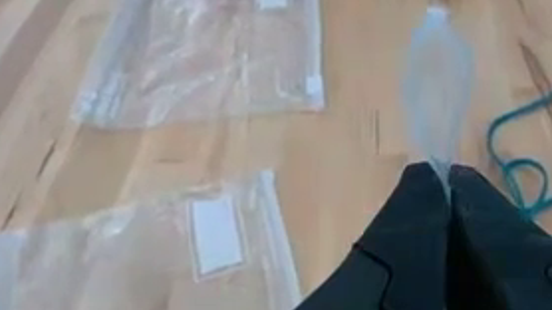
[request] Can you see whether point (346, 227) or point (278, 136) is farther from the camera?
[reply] Point (278, 136).
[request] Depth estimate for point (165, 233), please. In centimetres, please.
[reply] 35.1 cm.
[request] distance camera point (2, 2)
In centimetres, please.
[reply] 54.4 cm.
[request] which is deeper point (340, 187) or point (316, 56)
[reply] Point (316, 56).
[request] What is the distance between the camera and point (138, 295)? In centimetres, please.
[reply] 33.0 cm.
